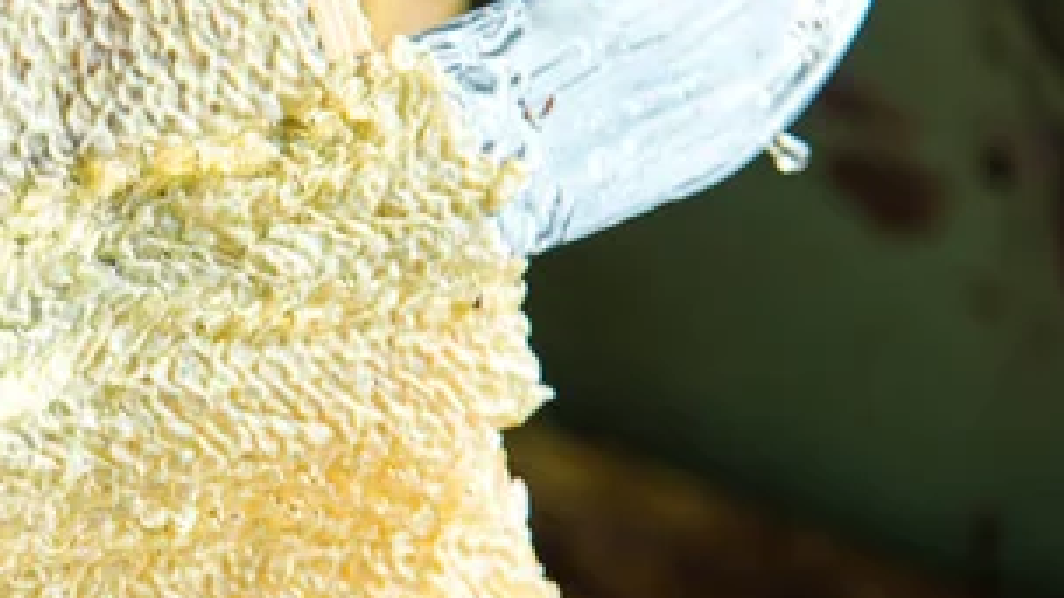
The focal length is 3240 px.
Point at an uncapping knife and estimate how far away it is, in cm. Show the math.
Location: (645, 78)
Edge pixels: (481, 134), (869, 1)
Apparent size = √((869 − 481)² + (134 − 1)²) = 410 px
Actual size ≈ 8.0 cm
Distance = focal length × actual size ÷ apparent size = 3240 × 8.0 ÷ 410 = 63.2 cm
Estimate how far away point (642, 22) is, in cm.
62.6
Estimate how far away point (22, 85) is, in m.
0.607
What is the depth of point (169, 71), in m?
0.623
